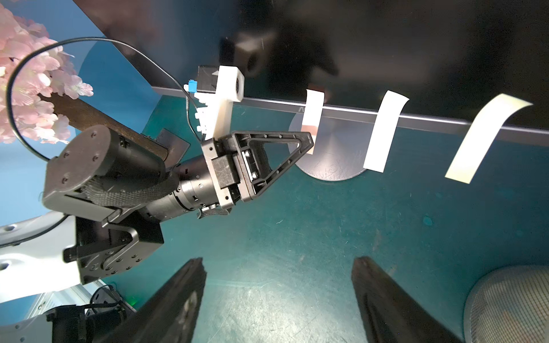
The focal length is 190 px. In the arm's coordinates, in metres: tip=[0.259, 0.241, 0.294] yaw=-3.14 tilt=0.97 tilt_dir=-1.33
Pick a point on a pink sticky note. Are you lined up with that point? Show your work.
Pink sticky note: pixel (313, 110)
Where the gripper would land if it went straight down: (327, 268)
Gap right in the picture ~ 0.019 m (as if seen from straight overhead; perspective puts the point's pixel left of the landing spot)
Gap up in the picture ~ 0.158 m
Picture right, in the arm's axes = (cos(yaw), sin(yaw)) = (cos(-3.14), sin(-3.14)) = (-1.000, -0.002)
Picture up, in the arm's axes = (-sin(yaw), cos(yaw)) = (0.002, -1.000)
Move = gap right * picture right + gap up * picture up = 0.019 * (-1.000, -0.002) + 0.158 * (0.002, -1.000) = (-0.019, -0.158) m
New position = tip + move = (0.259, 0.241) + (-0.019, -0.158) = (0.240, 0.083) m
Distance to move = sqrt((-0.019)**2 + (-0.158)**2) = 0.159 m
Lined up (within 0.02 m)? 0.159 >= 0.02, so no
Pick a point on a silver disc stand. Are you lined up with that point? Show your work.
Silver disc stand: pixel (333, 154)
Where the gripper would land if it went straight down: (327, 268)
Gap right in the picture ~ 0.036 m
Gap up in the picture ~ 0.201 m
Picture right, in the arm's axes = (cos(yaw), sin(yaw)) = (cos(-3.14), sin(-3.14)) = (-1.000, -0.002)
Picture up, in the arm's axes = (-sin(yaw), cos(yaw)) = (0.002, -1.000)
Move = gap right * picture right + gap up * picture up = 0.036 * (-1.000, -0.002) + 0.201 * (0.002, -1.000) = (-0.036, -0.201) m
New position = tip + move = (0.259, 0.241) + (-0.036, -0.201) = (0.223, 0.040) m
Distance to move = sqrt((-0.036)**2 + (-0.201)**2) = 0.204 m
Lined up (within 0.02 m)? 0.204 >= 0.02, so no
